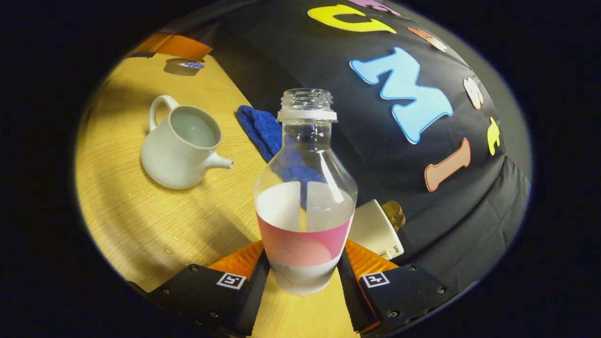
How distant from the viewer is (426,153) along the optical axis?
36.8 cm

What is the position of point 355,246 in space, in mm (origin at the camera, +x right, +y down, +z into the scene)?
(47, 75, 107)

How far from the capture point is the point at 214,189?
18.6cm

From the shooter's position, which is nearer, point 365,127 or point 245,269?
point 245,269

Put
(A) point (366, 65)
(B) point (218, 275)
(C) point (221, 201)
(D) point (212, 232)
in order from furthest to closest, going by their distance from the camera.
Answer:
1. (A) point (366, 65)
2. (C) point (221, 201)
3. (D) point (212, 232)
4. (B) point (218, 275)

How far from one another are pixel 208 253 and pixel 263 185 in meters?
0.13

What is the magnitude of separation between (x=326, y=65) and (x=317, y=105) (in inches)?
15.83

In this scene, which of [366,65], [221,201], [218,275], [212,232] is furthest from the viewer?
[366,65]

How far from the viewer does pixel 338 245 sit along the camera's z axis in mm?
80

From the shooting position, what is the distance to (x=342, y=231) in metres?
0.07

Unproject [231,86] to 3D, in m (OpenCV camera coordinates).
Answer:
(-0.266, -0.361, 0.458)

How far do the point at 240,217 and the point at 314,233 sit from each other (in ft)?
0.53

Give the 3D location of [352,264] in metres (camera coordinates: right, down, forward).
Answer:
(0.037, 0.077, 0.083)

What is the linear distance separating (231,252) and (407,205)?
557 millimetres

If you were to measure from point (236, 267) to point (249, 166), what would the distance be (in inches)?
9.34

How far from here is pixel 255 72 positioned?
376 mm

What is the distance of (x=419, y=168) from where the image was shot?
388 mm

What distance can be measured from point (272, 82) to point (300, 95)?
1.339 ft

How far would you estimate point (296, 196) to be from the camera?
6.9cm

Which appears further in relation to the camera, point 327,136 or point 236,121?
point 236,121

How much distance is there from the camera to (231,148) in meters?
0.27

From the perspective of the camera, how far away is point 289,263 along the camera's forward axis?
0.08 m

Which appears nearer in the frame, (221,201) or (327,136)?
(327,136)
